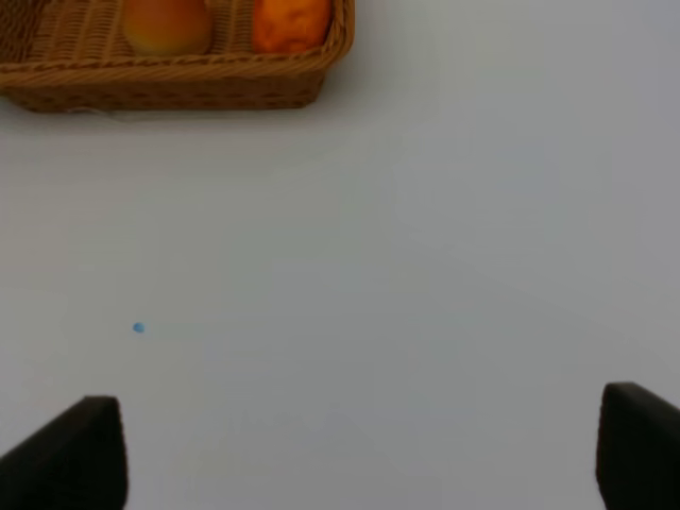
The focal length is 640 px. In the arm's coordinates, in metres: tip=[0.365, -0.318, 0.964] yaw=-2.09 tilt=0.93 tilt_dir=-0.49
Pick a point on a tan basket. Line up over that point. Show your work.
Tan basket: pixel (160, 89)
Where the gripper would land: below the image
Error right in the image ≈ -0.136 m
Error up in the image ≈ 0.301 m
Image right, in the arm's axes = (cos(yaw), sin(yaw)) = (cos(-2.09), sin(-2.09)) = (-0.496, -0.868)
Image up, in the arm's axes = (-sin(yaw), cos(yaw)) = (0.868, -0.496)
Move = error right × image right + error up × image up = -0.136 × (-0.496, -0.868) + 0.301 × (0.868, -0.496) = (0.329, -0.031) m
Goal = tip + move = (0.365, -0.318) + (0.329, -0.031) = (0.694, -0.349) m
Distance to move = √(0.329² + (-0.031)²) = 0.330 m
Lined up to begin with (within 0.02 m)? 0.330 ≥ 0.02, so no
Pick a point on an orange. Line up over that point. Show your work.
Orange: pixel (289, 23)
Where the gripper would land: below the image
Error right in the image ≈ -0.044 m
Error up in the image ≈ 0.331 m
Image right, in the arm's axes = (cos(yaw), sin(yaw)) = (cos(-2.09), sin(-2.09)) = (-0.496, -0.868)
Image up, in the arm's axes = (-sin(yaw), cos(yaw)) = (0.868, -0.496)
Move = error right × image right + error up × image up = -0.044 × (-0.496, -0.868) + 0.331 × (0.868, -0.496) = (0.309, -0.126) m
Goal = tip + move = (0.365, -0.318) + (0.309, -0.126) = (0.674, -0.444) m
Distance to move = √(0.309² + (-0.126)²) = 0.334 m
Lined up to begin with (within 0.02 m)? 0.334 ≥ 0.02, so no
